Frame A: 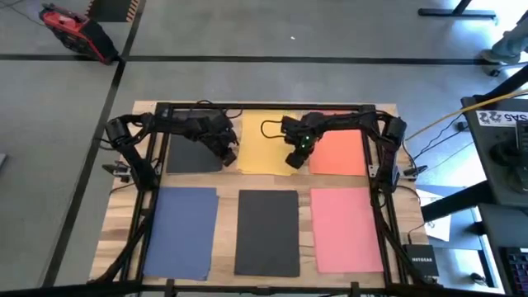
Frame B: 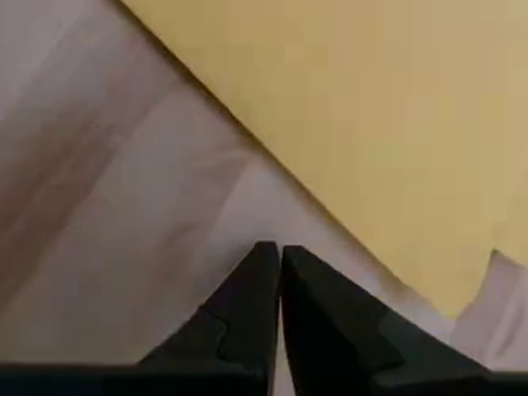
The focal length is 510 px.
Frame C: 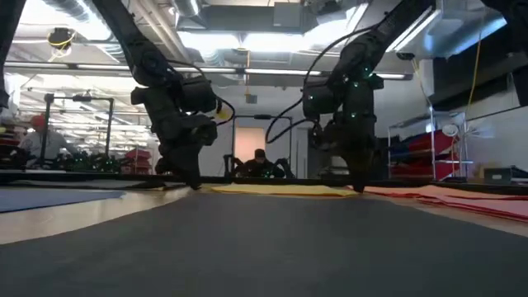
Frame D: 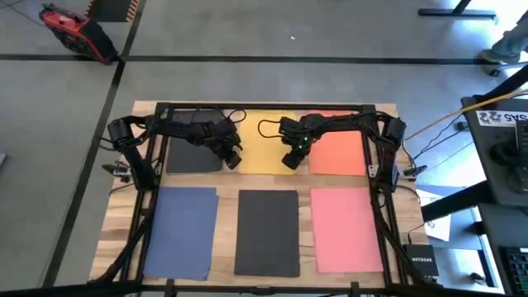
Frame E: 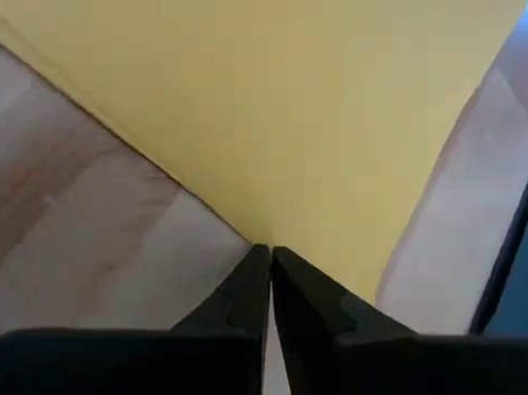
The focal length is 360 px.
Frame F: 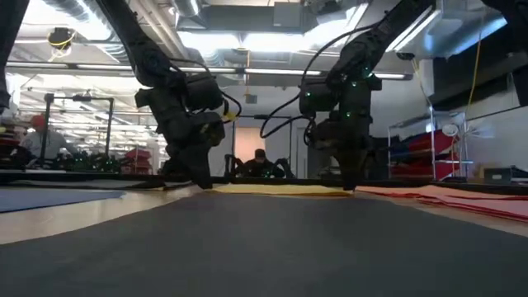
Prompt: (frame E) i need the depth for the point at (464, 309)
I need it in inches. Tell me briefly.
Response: The depth is 7.0 inches.

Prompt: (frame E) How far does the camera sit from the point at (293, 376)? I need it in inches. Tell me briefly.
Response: Close to 3.3 inches.

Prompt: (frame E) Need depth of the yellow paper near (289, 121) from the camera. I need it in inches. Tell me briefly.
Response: 4.9 inches or so.

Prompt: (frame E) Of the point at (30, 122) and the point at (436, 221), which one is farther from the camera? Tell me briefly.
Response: The point at (436, 221) sits farther back.

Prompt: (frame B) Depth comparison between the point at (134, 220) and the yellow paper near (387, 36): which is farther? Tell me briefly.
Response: The farther one is the yellow paper near (387, 36).

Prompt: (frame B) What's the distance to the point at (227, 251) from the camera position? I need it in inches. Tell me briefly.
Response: That's 4.3 inches.

